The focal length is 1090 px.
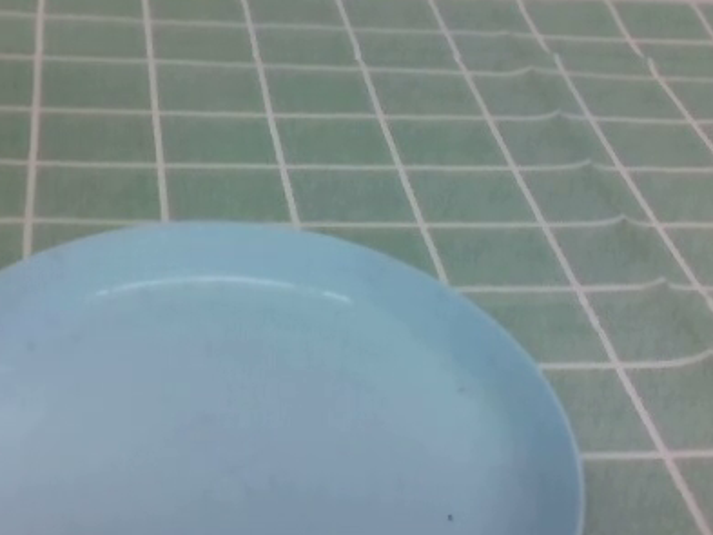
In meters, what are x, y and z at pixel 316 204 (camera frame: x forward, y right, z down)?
(0.407, -0.015, -0.024)

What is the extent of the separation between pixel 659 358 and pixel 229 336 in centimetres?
14.5

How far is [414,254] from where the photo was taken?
1.294 ft

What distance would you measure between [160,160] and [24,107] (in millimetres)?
59

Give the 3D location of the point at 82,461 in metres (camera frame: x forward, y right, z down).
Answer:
(0.294, -0.075, 0.053)

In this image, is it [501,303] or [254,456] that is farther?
[501,303]

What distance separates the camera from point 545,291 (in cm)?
39.1

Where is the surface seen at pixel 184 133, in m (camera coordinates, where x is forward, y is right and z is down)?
(0.427, -0.067, -0.052)

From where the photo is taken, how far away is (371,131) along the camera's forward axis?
17.77 inches

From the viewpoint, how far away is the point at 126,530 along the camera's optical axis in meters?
0.279

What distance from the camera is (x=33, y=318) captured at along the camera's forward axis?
327 mm

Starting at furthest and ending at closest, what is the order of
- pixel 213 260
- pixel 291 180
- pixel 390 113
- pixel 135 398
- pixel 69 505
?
pixel 390 113, pixel 291 180, pixel 213 260, pixel 135 398, pixel 69 505

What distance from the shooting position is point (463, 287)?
385mm

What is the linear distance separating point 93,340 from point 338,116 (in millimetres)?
167

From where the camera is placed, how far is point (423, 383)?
1.108ft

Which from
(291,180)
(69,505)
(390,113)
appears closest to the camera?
(69,505)

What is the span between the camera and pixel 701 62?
0.543 metres

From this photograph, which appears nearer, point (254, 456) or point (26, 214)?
point (254, 456)

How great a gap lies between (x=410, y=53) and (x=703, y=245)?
158mm

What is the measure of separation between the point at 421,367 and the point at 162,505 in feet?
0.317

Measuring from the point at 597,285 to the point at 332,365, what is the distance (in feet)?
0.372

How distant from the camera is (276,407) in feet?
1.055

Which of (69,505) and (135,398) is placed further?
(135,398)
